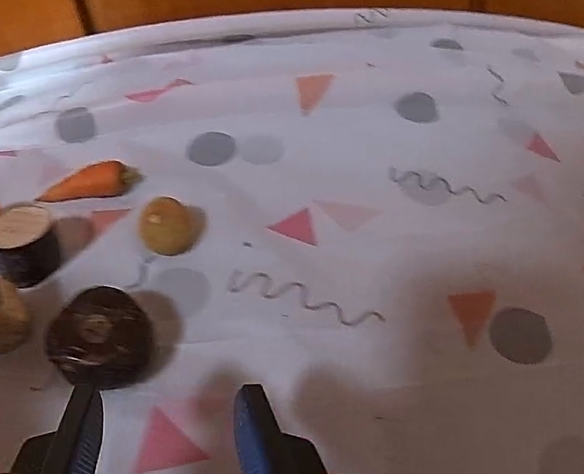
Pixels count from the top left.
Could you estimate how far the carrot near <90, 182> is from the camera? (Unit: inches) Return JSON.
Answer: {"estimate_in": 10}
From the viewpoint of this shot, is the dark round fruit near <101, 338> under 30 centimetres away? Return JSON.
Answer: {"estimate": true}
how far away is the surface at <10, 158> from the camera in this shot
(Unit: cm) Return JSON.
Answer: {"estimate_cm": 28}
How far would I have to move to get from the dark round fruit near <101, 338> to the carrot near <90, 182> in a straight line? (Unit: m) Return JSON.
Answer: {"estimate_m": 0.12}
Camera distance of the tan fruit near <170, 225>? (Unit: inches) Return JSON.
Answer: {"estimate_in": 8}
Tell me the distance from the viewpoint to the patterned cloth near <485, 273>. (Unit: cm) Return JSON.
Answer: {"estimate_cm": 21}
